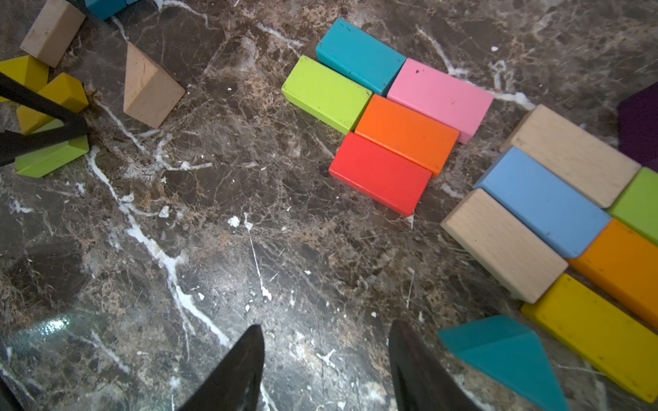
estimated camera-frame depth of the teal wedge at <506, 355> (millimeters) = 112
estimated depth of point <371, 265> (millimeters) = 157
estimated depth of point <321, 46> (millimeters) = 167
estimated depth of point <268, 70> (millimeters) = 190
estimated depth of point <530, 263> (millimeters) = 129
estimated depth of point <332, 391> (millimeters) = 151
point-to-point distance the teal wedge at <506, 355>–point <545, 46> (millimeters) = 185
